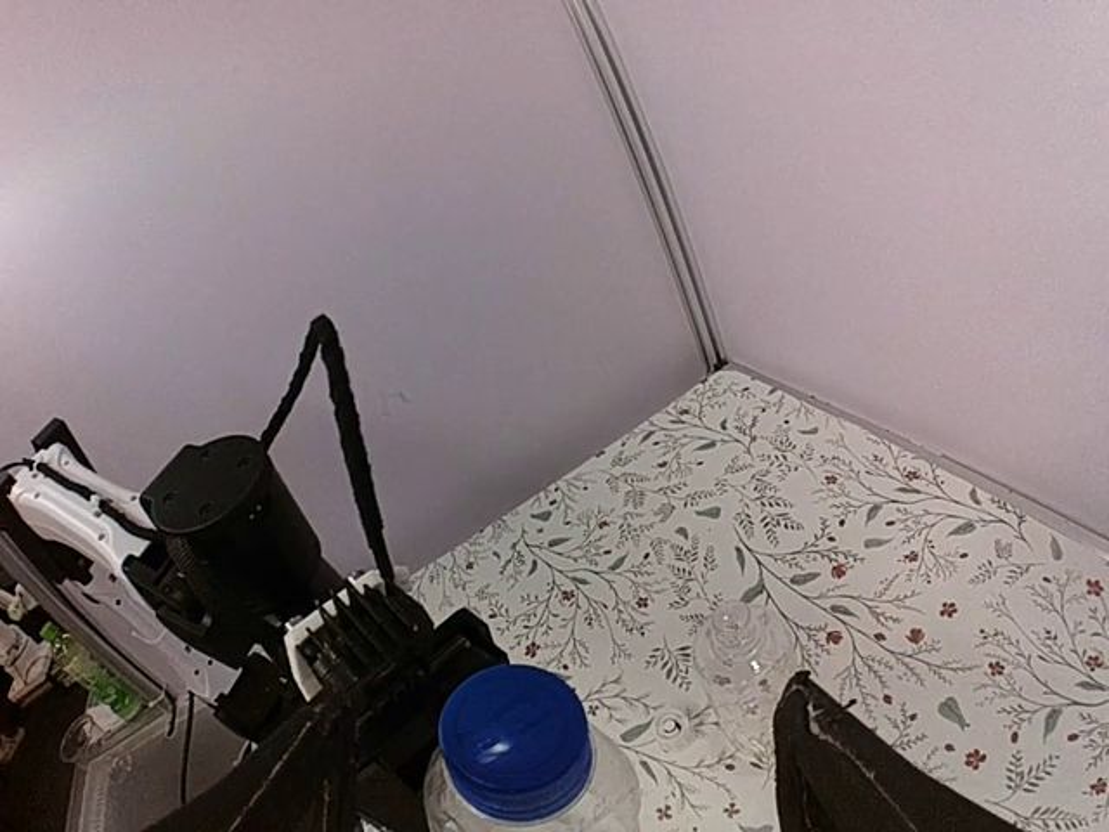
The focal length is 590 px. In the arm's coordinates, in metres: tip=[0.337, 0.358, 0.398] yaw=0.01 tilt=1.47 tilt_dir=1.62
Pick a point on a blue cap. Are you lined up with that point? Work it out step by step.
Blue cap: pixel (513, 728)
Where the gripper would land if it went straight down: (585, 739)
Gap right in the image ≈ -0.012 m
Gap up in the image ≈ 0.003 m
Image right, in the arm's axes = (cos(yaw), sin(yaw)) = (cos(0.01), sin(0.01)) = (1.000, 0.010)
Image up, in the arm's axes = (-sin(yaw), cos(yaw)) = (-0.010, 1.000)
Move = gap right × image right + gap up × image up = -0.012 × (1.000, 0.010) + 0.003 × (-0.010, 1.000) = (-0.012, 0.003) m
Target = tip + move = (0.337, 0.358) + (-0.012, 0.003) = (0.325, 0.361) m
Distance to move = √((-0.012)² + 0.003²) = 0.012 m
Lined up (within 0.02 m)? 0.012 < 0.02, so yes
